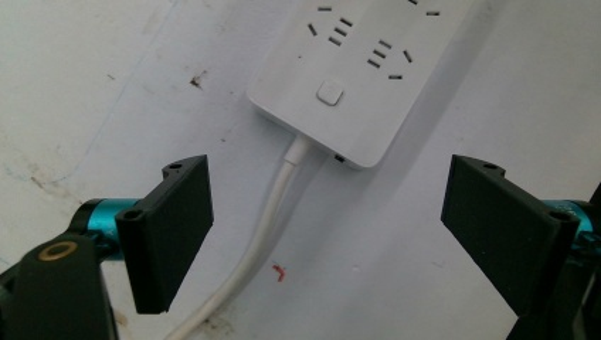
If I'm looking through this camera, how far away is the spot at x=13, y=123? Approximately 20.7 cm.
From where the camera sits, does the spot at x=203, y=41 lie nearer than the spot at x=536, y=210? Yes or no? No.
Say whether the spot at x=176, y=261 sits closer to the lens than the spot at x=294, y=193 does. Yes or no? Yes.
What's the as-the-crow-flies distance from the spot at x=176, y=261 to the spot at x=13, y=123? Approximately 21.2 cm.
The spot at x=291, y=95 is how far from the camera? Approximately 17.2 cm.
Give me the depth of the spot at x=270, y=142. Approximately 20.1 cm.
